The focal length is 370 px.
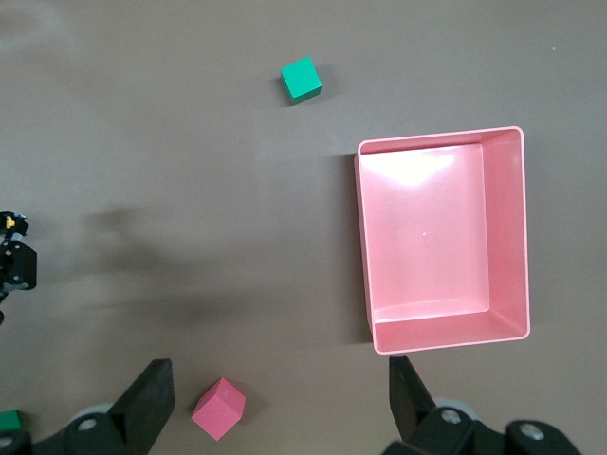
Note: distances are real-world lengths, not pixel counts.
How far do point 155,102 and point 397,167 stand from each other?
0.418 meters

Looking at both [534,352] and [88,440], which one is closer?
[88,440]

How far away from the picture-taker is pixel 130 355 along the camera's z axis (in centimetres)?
65.3

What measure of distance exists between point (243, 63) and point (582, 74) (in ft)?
1.852

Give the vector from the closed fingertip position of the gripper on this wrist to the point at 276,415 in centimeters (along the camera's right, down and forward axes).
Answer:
(-4.3, 28.5, 50.9)

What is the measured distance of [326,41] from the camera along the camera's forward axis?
593 millimetres

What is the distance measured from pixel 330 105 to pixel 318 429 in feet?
1.912

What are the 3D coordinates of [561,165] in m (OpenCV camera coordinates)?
(0.440, -0.109, 0.625)

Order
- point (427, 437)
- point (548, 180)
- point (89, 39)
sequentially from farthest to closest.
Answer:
point (548, 180)
point (89, 39)
point (427, 437)

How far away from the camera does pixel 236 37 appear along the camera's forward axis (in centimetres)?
59.0

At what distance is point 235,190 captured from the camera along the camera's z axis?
62.1 cm

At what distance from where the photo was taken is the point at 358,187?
0.611 metres

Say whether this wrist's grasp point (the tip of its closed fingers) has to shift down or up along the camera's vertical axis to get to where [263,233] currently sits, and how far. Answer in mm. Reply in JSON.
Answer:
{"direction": "up", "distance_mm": 52}

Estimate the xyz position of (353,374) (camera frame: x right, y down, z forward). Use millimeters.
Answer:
(86, 266, 666)

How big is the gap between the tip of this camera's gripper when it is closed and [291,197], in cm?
47.4

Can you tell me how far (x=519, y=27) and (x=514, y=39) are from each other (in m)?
0.019

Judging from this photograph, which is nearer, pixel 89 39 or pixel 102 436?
pixel 102 436

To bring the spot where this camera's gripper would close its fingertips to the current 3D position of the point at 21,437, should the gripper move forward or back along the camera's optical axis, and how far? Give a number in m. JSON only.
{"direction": "back", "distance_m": 0.066}

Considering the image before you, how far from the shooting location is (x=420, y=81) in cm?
60.4

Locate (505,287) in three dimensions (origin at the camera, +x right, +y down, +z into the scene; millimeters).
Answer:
(337, 99, 614)

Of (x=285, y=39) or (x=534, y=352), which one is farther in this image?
(x=534, y=352)

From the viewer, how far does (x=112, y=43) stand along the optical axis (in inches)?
23.13

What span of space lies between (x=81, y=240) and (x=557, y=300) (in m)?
0.847

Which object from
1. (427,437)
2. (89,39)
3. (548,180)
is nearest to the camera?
(427,437)

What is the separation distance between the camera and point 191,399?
666mm

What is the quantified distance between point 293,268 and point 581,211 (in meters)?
0.514

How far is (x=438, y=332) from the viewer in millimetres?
603
